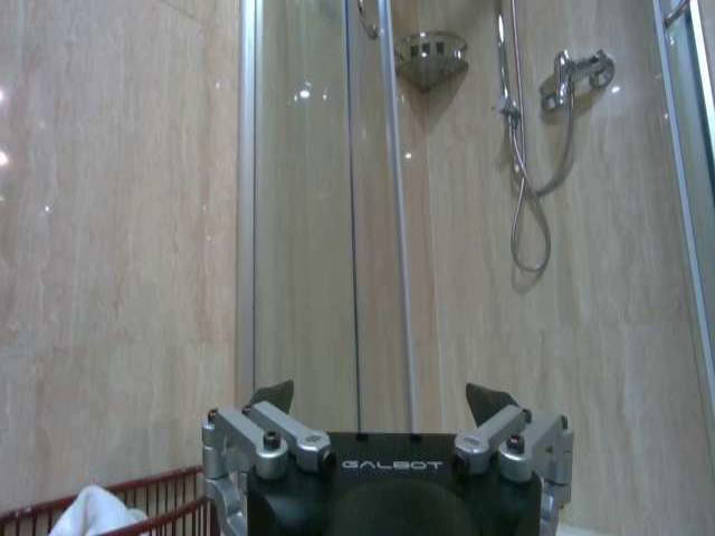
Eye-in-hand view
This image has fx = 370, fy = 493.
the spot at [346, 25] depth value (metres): 0.705
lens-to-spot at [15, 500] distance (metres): 0.568
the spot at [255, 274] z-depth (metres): 0.866
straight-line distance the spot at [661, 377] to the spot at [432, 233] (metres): 0.813
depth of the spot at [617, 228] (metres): 1.081
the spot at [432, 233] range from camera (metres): 1.496
